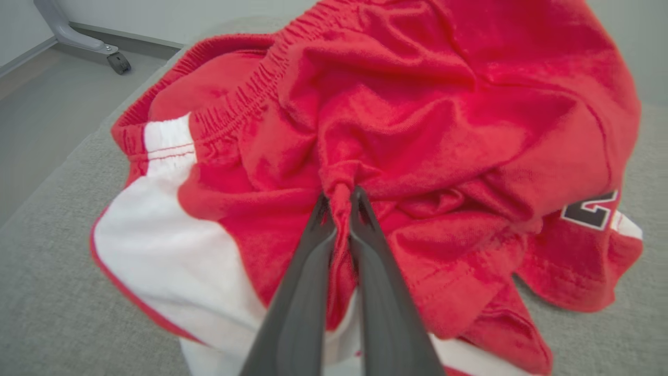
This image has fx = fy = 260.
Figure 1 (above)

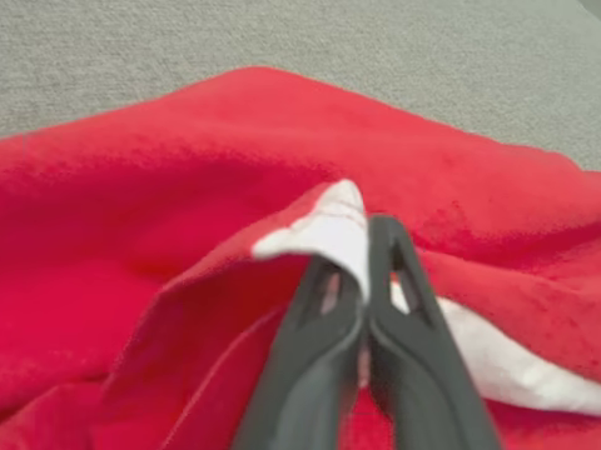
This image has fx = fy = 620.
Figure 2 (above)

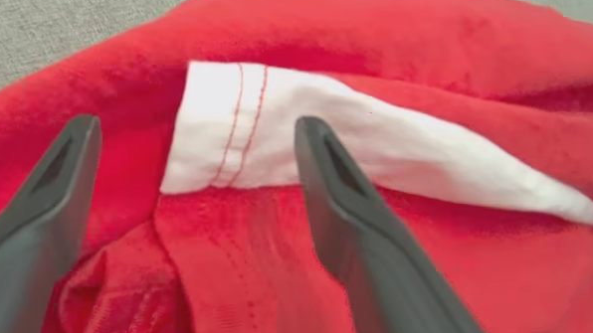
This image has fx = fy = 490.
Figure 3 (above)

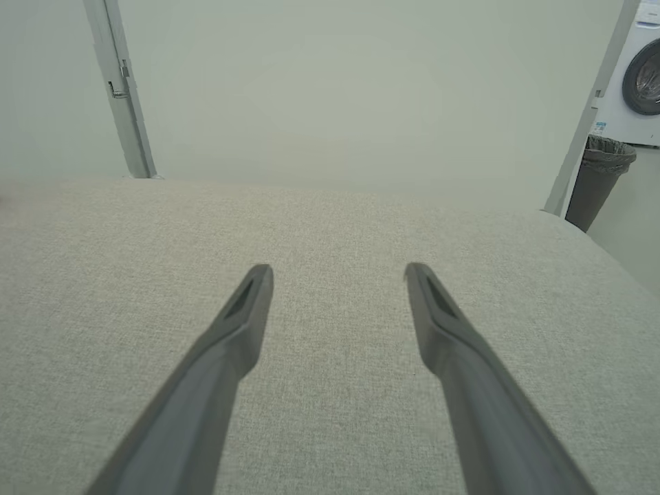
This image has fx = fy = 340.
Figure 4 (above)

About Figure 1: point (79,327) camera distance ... 0.102m.
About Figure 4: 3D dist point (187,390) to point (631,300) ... 0.381m.
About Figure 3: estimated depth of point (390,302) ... 0.076m.
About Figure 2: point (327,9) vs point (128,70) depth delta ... 0.095m.
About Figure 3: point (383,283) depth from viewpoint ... 0.078m.
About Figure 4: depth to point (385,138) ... 0.699m.
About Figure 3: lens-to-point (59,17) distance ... 0.150m.
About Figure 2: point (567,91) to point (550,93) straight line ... 0.020m.
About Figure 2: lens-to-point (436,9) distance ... 0.366m.
